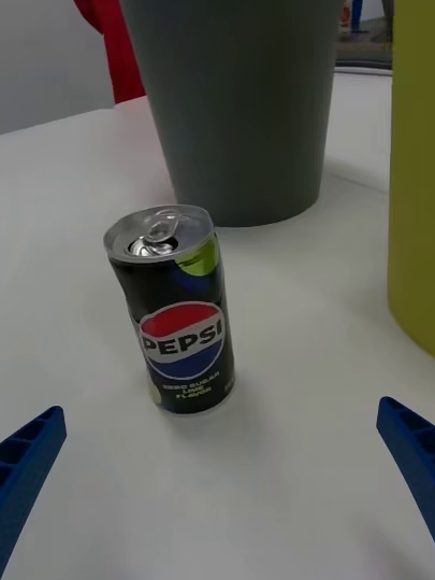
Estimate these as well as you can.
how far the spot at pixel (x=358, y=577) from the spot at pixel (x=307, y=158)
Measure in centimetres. 33 centimetres
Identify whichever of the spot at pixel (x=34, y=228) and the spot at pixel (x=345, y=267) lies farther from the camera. The spot at pixel (x=34, y=228)
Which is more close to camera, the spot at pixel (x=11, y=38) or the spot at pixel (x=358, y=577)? The spot at pixel (x=358, y=577)
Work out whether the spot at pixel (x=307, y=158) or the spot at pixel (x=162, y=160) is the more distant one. The spot at pixel (x=162, y=160)
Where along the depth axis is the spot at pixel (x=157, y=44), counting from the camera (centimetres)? 33 centimetres
